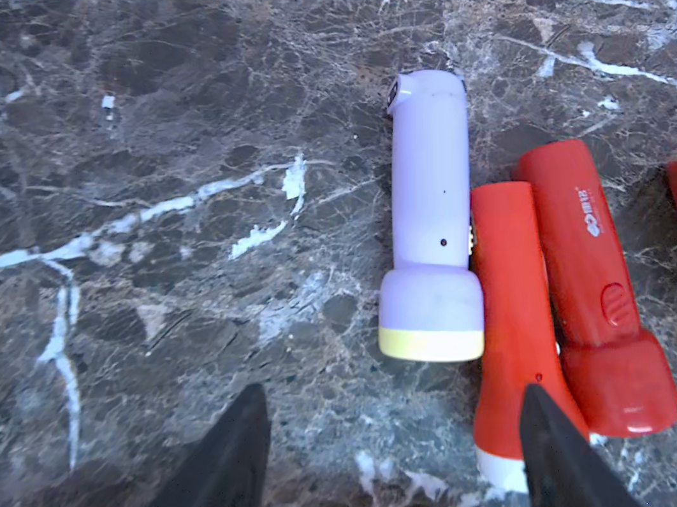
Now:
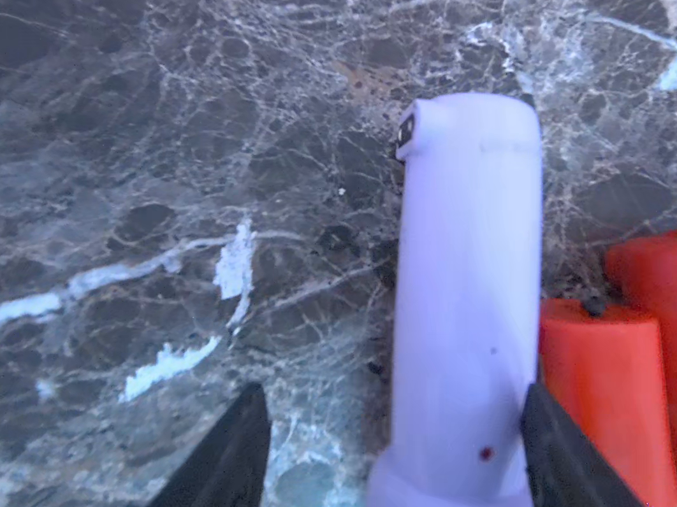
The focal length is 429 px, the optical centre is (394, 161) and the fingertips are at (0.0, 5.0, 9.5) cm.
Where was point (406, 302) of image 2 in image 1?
[396, 176]
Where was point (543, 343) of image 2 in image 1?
[472, 202]
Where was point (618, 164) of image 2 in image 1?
[517, 119]
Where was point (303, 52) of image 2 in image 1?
[330, 59]
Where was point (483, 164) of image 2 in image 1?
[434, 103]
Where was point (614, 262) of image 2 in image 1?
[515, 171]
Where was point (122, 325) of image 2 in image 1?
[229, 215]
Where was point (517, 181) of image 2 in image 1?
[452, 110]
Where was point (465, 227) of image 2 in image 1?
[424, 132]
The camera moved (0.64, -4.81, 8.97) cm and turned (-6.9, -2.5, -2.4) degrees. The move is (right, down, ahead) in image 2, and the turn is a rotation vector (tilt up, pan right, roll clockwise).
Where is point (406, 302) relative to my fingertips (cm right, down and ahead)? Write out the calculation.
Match in image 1: (396, 176)
Lens distortion: small
Without the rotation = (396, 176) rotated by (6.9, 2.5, 2.4) degrees = (415, 125)
Disparity in y = 125 − 302 = -177 px
Pixels from centre = 125 − 161 = -36 px
Depth = (focal length × move down − pixels from centre × move ahead) / disparity = (429 × (-4.81) − (-36) × 8.97) / (-177) = (-2063.49 − (-322.92)) / (-177) = -1740.57 / (-177) = 9.8 cm
Right of the camera ≈ 0.3 cm
Down from the camera ≈ 3.0 cm
From the fingertips = (right, down, depth) − fingertips = (0.3, 3.0, 9.8) − (0.0, 5.0, 9.5) = (0.3, -2.0, 0.3) cm
Between the fingers? maybe
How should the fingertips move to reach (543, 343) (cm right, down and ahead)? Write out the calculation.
Match in image 1: (472, 202)
Lens distortion: small
Without the rotation = (472, 202) rotated by (6.9, 2.5, 2.4) degrees = (490, 154)
Disparity in y = 154 − 343 = -189 px
Pixels from centre = 154 − 161 = -7 px
Depth = (focal length × move down − pixels from centre × move ahead) / disparity = (429 × (-4.81) − (-7) × 8.97) / (-189) = (-2063.49 − (-62.79)) / (-189) = -2000.7 / (-189) = 10.6 cm
Right of the camera ≈ 3.7 cm
Down from the camera ≈ 4.2 cm
From the fingertips = (right, down, depth) − fingertips = (3.7, 4.2, 10.6) − (0.0, 5.0, 9.5) = (3.7, -0.8, 1.1) cm
Between the fingers? maybe
